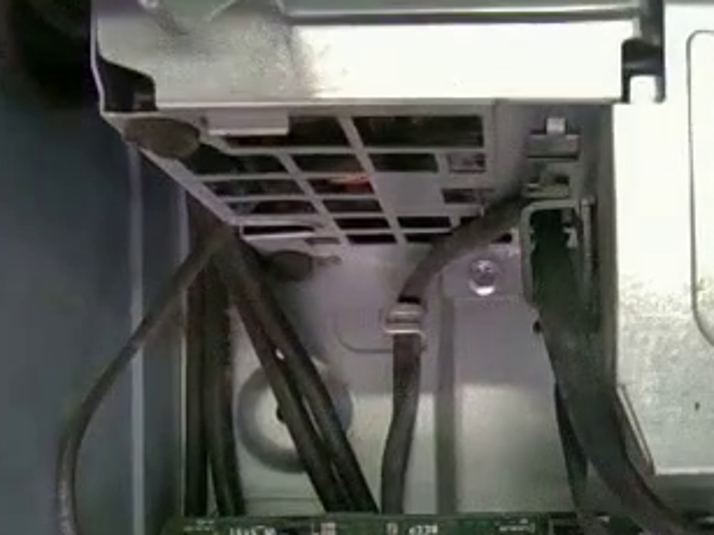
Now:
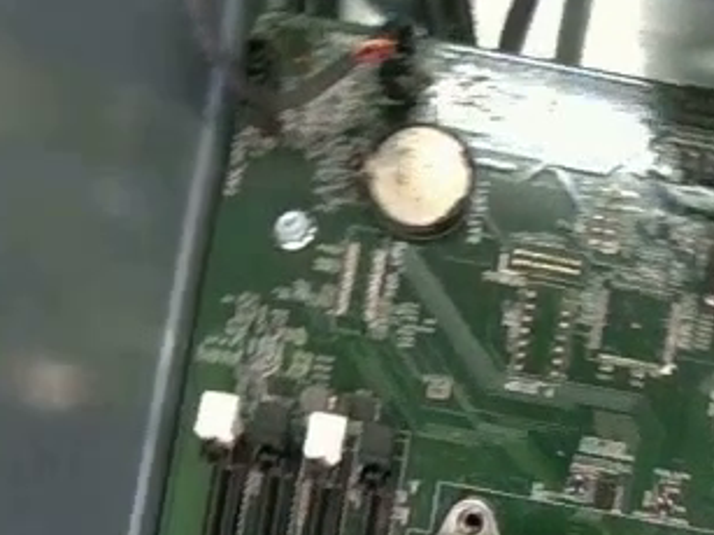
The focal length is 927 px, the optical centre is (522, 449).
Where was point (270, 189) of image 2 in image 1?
out of view
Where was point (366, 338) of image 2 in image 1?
out of view
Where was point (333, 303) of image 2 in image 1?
out of view
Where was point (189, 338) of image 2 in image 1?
out of view
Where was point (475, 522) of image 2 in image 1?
out of view
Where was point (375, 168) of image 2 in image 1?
out of view
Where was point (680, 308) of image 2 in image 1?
out of view
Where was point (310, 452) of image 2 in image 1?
out of view
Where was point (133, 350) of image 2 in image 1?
out of view
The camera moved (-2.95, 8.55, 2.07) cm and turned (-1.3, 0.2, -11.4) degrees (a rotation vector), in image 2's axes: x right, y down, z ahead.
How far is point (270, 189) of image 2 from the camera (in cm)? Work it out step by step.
In image 1: out of view, so can't triangulate
Depth by eye: about 18.8 cm
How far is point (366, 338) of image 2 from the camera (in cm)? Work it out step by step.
In image 1: out of view, so can't triangulate
Depth by eye: about 18.9 cm
